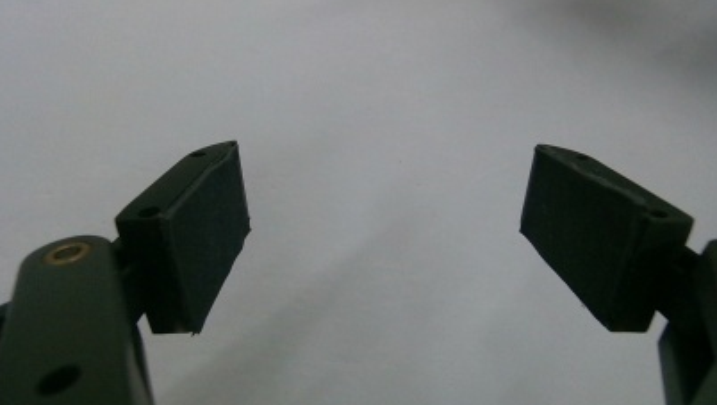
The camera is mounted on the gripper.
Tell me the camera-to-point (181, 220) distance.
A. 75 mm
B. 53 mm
A
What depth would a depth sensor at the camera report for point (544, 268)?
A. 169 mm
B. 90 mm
A
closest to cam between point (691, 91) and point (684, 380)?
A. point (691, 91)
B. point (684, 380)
B
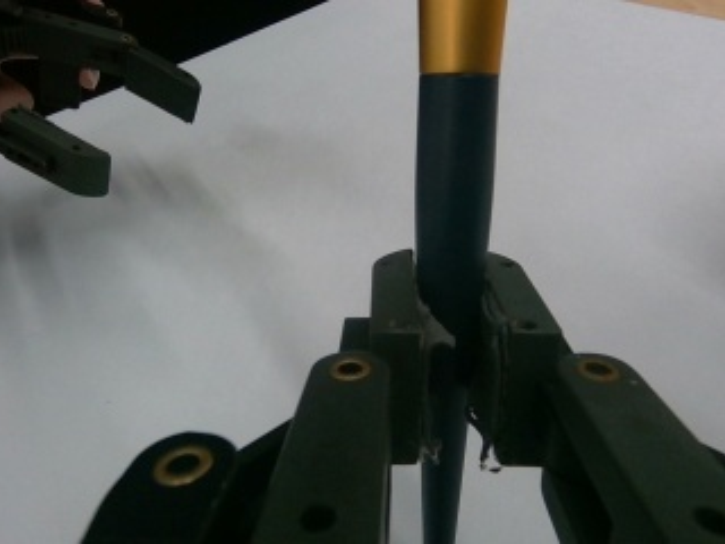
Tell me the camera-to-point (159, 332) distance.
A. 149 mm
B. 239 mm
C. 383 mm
B
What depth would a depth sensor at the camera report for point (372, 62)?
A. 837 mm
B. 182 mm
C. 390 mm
C
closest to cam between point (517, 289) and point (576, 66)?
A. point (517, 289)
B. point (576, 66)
A
